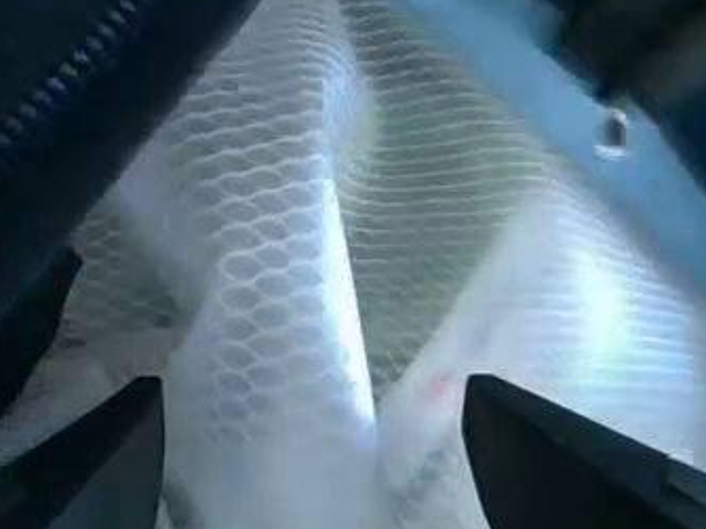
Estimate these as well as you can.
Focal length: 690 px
Q1. The spot at (285, 525) — depth (cm)?
A1. 10 centimeters or so.

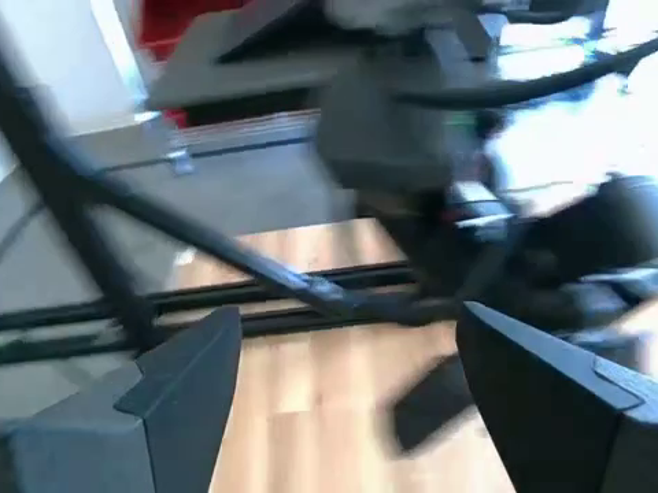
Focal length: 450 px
Q2. The spot at (527, 281) — depth (cm)?
A2. 20 centimeters or so.

